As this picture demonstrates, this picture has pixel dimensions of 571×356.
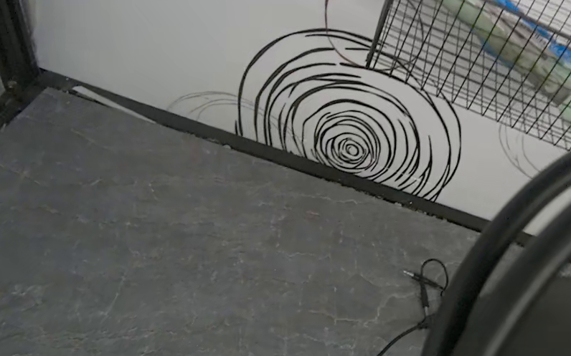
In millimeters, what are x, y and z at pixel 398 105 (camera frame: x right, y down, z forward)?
(149, -89, 617)

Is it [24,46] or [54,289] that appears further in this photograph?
[24,46]

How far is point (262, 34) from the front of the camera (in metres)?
0.61

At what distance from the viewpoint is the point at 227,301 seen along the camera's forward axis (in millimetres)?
568

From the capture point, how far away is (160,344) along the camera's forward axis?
538mm

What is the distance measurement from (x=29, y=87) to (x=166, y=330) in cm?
37.2

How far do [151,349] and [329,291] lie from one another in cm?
18.4

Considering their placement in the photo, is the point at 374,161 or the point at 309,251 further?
the point at 374,161

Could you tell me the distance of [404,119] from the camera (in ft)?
2.07

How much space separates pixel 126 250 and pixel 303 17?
0.31 m

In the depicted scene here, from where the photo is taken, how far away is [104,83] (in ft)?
2.49

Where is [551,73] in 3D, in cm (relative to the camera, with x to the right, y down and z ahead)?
(19.3, -7.1, 31.2)

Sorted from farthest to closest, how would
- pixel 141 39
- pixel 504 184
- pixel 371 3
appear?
1. pixel 141 39
2. pixel 504 184
3. pixel 371 3

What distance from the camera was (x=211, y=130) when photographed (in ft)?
2.38

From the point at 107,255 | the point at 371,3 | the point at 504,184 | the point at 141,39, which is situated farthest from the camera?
the point at 141,39

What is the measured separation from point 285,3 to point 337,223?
263 mm

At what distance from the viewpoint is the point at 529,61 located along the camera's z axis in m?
0.30

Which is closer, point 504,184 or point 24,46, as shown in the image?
point 504,184

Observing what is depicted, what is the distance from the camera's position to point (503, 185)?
0.64 m

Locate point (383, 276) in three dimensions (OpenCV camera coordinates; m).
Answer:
(0.125, 0.116, 0.601)

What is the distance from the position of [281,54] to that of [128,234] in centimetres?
25.8

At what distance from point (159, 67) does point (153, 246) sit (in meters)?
0.23

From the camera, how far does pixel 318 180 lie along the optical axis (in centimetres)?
67.5
